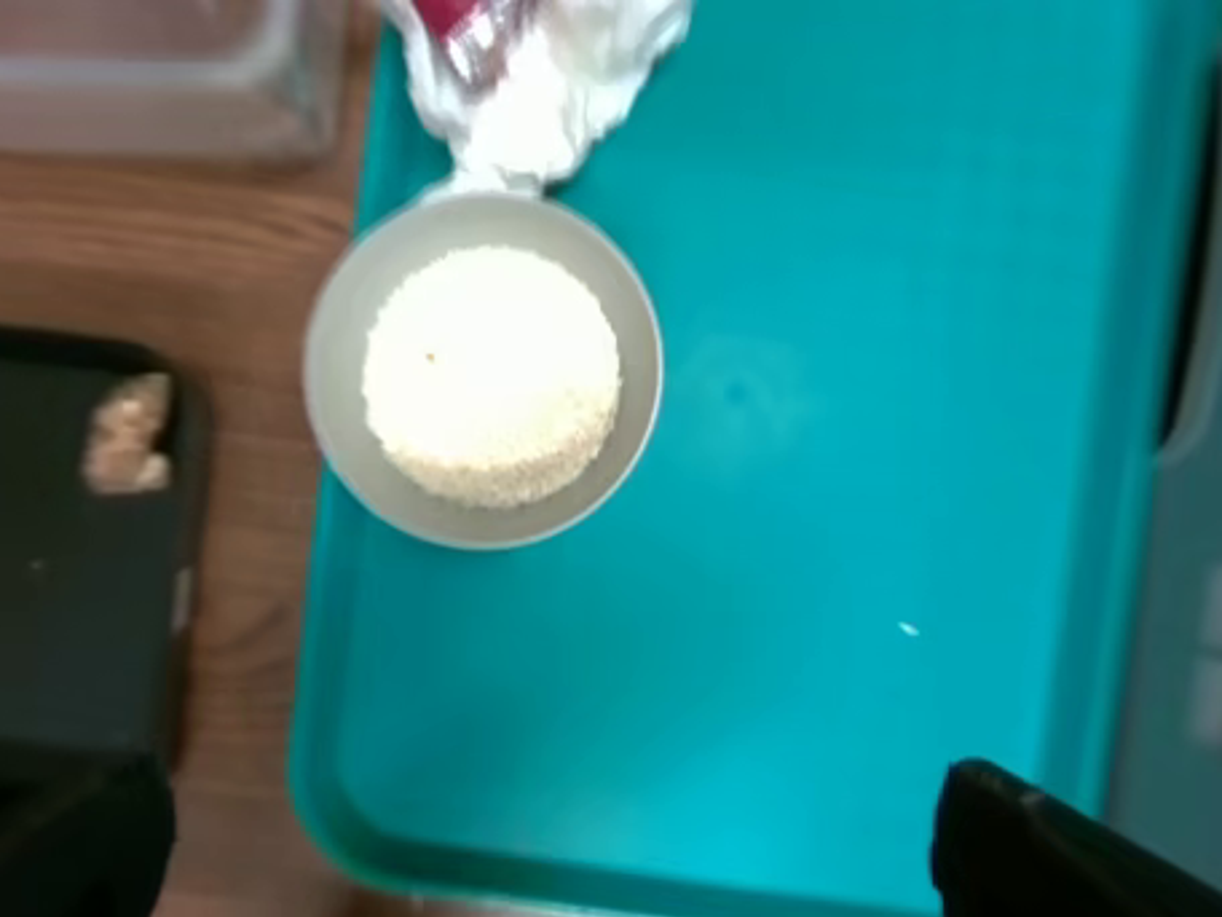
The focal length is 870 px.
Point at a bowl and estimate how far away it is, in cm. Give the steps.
Position in the image: (459, 223)
Endpoints: (304, 372), (660, 372)
Size in pixels = 660 - 304 = 356 px
True size ≈ 12.1 cm
Distance from the camera = focal length · true size / size in pixels = 870 · 12.1 / 356 = 29.6 cm
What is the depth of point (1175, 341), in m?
0.32
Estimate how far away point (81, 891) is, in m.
0.08
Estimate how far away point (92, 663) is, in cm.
34.6
